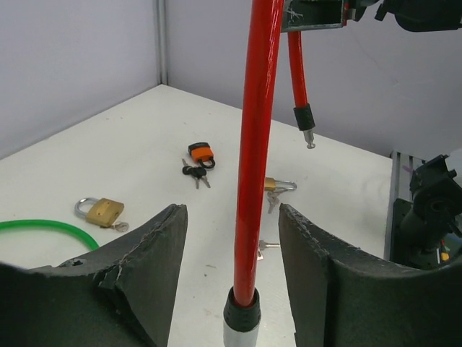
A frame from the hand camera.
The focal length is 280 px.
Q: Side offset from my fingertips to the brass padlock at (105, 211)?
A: Left: 204 millimeters
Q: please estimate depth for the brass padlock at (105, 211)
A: 450 millimeters
